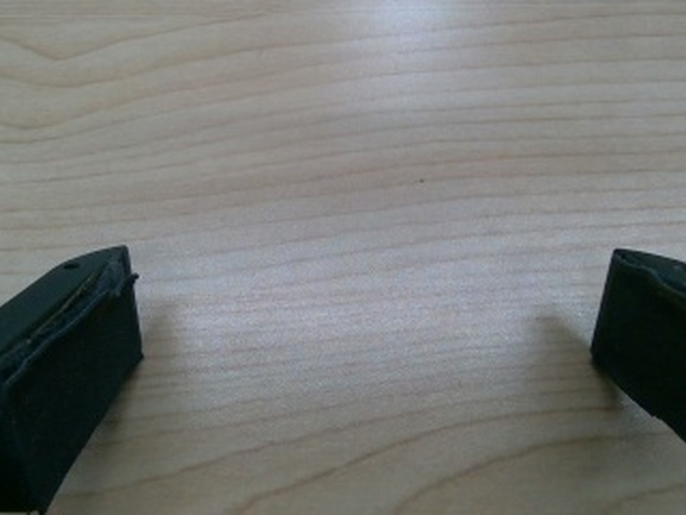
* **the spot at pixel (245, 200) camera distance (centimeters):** 11.0
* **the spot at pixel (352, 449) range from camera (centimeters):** 8.9
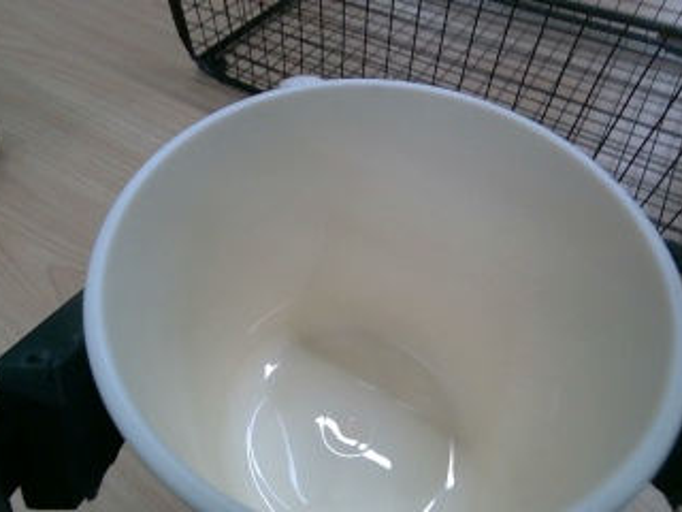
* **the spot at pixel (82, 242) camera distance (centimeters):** 23.6
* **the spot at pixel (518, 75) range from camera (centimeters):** 31.6
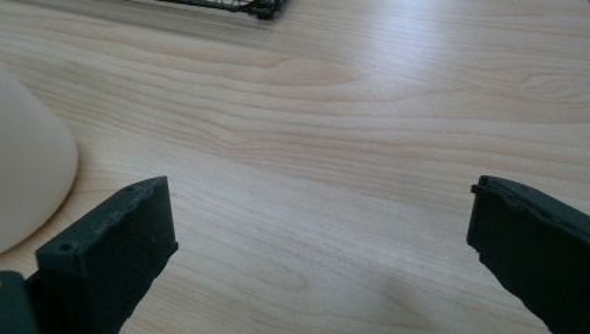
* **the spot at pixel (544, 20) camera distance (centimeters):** 21.5
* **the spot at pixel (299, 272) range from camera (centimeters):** 12.7
